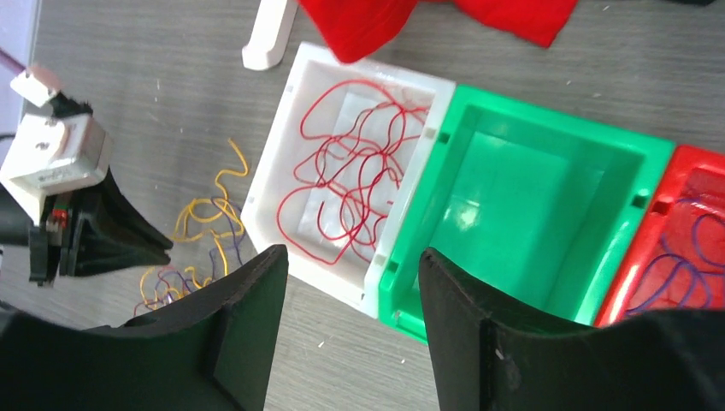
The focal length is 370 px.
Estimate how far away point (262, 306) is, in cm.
11.0
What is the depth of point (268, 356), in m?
0.117
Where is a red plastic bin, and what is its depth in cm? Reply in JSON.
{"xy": [670, 273], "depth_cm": 25.0}
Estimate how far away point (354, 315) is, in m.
0.336
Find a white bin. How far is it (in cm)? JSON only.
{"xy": [368, 192], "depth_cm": 32.9}
